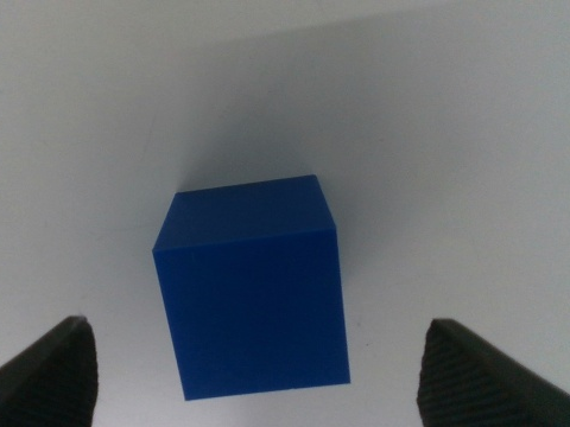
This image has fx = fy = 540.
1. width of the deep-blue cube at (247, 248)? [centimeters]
The deep-blue cube at (247, 248) has a width of 4.7 centimeters.
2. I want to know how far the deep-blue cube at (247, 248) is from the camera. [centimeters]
In this image, the depth of the deep-blue cube at (247, 248) is roughly 13.8 centimeters.
